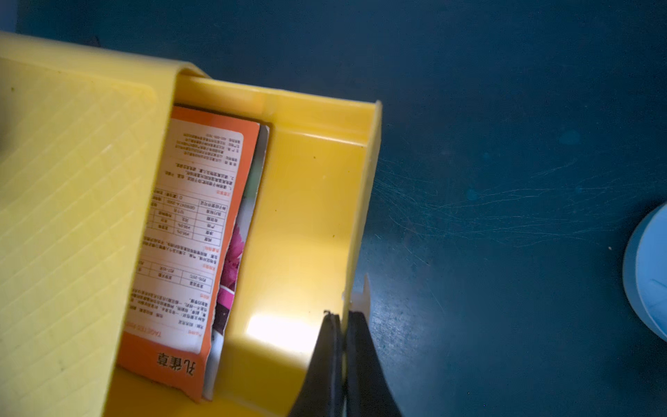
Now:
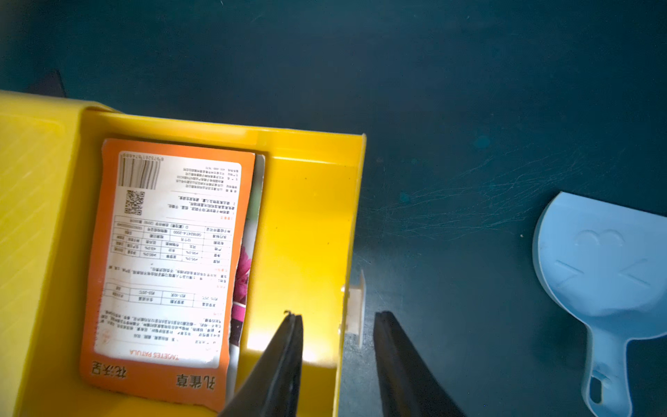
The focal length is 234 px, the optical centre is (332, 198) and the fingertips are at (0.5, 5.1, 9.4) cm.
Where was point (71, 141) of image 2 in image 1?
[165, 112]
